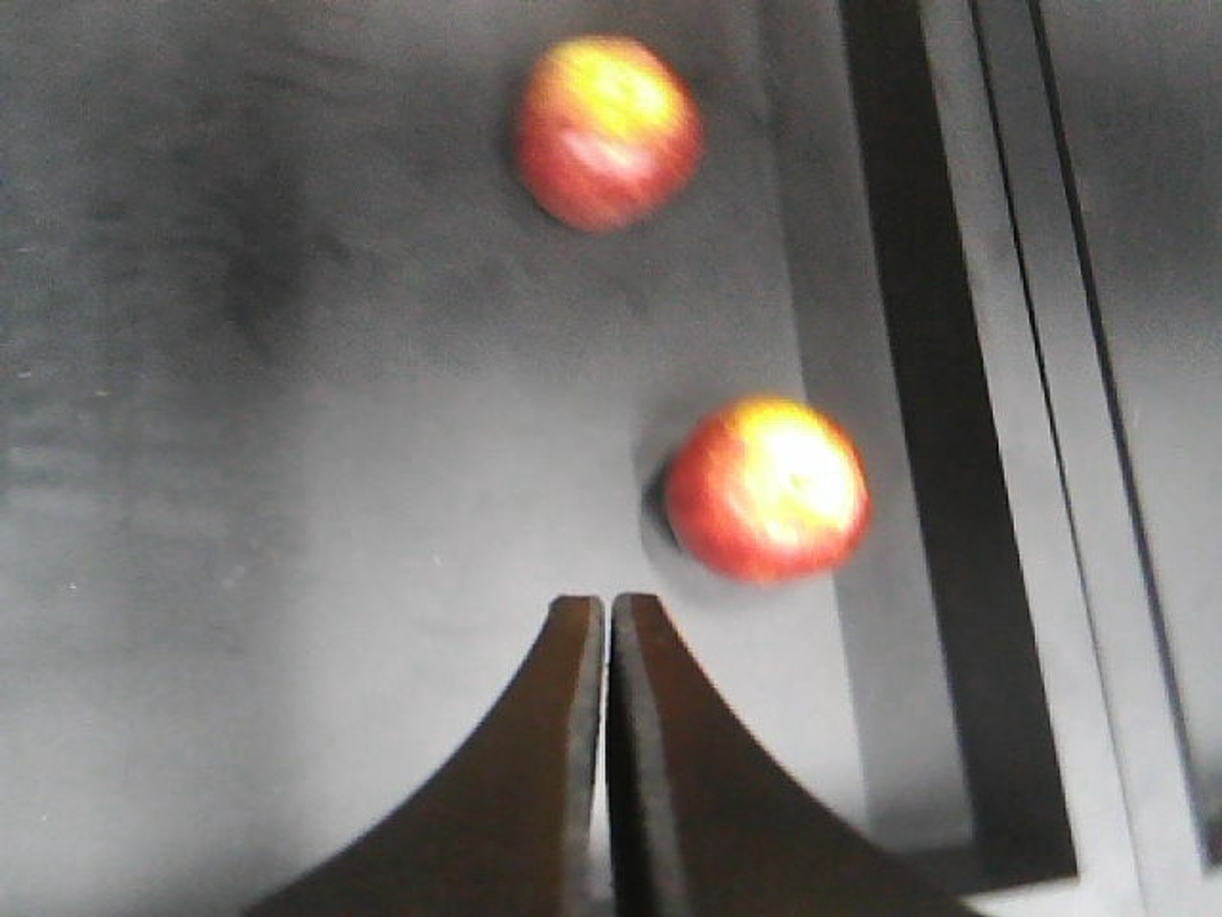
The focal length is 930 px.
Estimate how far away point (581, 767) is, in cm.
7.8
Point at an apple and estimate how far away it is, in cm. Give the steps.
Pixel: (608, 128)
Opposite edges: (536, 197), (667, 66)
Size in the image = √((667 − 536)² + (197 − 66)²) = 185 px
Real size ≈ 7.5 cm
Distance = focal length × real size / size in the image = 930 × 7.5 / 185 = 37.7 cm
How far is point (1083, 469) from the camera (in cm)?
38.6
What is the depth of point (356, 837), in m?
0.373
